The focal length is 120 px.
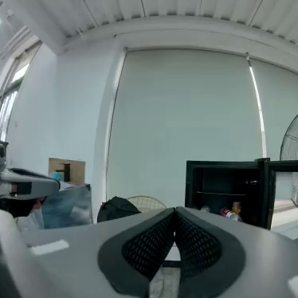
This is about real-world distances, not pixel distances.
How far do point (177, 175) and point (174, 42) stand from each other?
5.832 ft

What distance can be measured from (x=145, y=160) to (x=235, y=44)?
6.528 ft

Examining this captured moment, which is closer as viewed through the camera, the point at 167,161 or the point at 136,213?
the point at 136,213

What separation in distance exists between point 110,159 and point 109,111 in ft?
1.91

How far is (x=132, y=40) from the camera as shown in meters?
1.43

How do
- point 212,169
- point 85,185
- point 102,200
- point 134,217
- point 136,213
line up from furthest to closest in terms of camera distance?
point 102,200, point 85,185, point 136,213, point 212,169, point 134,217

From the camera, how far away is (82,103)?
133.1 cm

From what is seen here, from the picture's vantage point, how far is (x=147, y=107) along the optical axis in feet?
4.51

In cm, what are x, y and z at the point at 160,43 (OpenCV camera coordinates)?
(9.4, -149.7, 139.9)

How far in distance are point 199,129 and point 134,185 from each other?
3.045ft

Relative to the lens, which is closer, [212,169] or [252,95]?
[212,169]

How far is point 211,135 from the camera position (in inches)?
45.59

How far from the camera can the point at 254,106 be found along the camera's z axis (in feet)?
3.47

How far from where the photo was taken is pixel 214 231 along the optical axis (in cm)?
6.0

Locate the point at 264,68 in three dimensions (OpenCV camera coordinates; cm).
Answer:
(159.8, -120.5, 105.9)

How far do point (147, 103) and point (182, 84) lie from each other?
1.536 ft

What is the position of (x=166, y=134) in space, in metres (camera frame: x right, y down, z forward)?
(0.180, -0.159, 1.282)

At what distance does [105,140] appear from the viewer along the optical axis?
1.43 m

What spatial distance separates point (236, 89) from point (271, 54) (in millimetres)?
1008

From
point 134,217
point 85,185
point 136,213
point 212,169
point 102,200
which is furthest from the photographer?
point 102,200

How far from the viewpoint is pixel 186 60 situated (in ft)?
4.42

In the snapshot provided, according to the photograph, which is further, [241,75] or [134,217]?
[241,75]

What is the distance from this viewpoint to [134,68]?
151.0 cm
